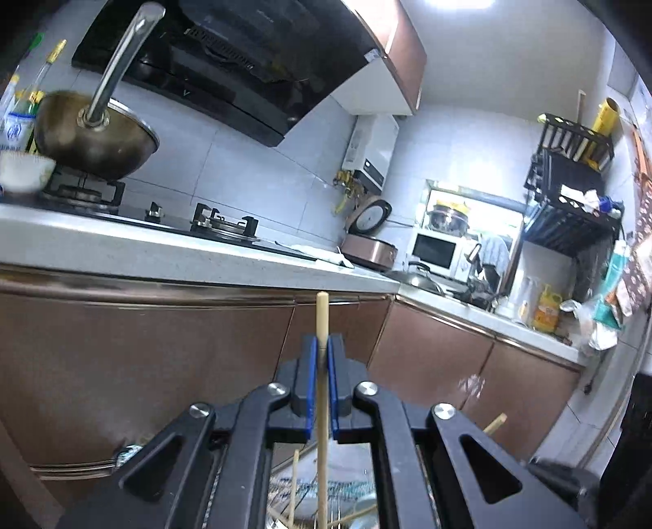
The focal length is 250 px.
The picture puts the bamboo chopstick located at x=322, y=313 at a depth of 12.3 cm.
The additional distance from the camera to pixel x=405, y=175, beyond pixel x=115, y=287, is 134.9 cm.
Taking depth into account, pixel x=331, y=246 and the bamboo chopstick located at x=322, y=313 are 141.5 cm apart.
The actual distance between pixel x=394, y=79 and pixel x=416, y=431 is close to 118.8 cm.
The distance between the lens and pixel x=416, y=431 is 6.3 cm.
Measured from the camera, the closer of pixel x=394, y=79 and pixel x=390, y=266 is pixel x=394, y=79.
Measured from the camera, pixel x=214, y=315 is 33.4 cm away.
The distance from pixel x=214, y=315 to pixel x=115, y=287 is 15.4 cm.
